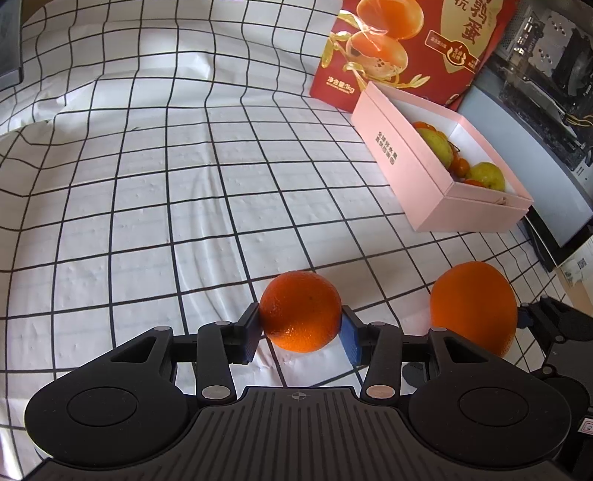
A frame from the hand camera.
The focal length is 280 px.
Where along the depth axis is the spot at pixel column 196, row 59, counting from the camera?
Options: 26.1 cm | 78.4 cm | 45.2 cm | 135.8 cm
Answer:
26.1 cm
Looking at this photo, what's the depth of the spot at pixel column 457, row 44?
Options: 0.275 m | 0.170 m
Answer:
0.275 m
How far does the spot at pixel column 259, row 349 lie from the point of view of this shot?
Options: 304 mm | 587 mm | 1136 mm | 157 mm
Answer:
157 mm
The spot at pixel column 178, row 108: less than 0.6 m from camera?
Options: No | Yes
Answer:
Yes
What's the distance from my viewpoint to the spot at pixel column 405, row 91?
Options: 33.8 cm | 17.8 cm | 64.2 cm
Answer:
33.8 cm
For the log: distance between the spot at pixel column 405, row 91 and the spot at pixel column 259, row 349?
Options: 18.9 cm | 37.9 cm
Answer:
37.9 cm
